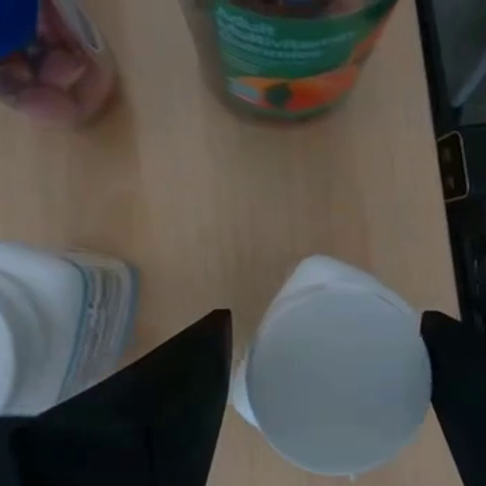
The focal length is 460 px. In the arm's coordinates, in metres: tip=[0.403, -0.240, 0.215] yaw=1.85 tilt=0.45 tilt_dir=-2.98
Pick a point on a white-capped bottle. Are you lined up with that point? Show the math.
White-capped bottle: pixel (340, 368)
Where the gripper would land: (334, 336)
Offset right in the image ≈ -0.001 m
Offset up in the image ≈ -0.005 m
Image right, in the arm's axes = (cos(yaw), sin(yaw)) = (cos(1.85), sin(1.85)) = (-0.276, 0.961)
Image up, in the arm's axes = (-sin(yaw), cos(yaw)) = (-0.961, -0.276)
Move = offset right * image right + offset up * image up = -0.001 * (-0.276, 0.961) + (-0.005) * (-0.961, -0.276) = (0.005, 0.000) m
New position = tip + move = (0.403, -0.240) + (0.005, 0.000) = (0.408, -0.240) m
Distance to move = sqrt(0.005^2 + 0.000^2) = 0.005 m
Lined up (within 0.02 m)? 0.005 < 0.02, so yes
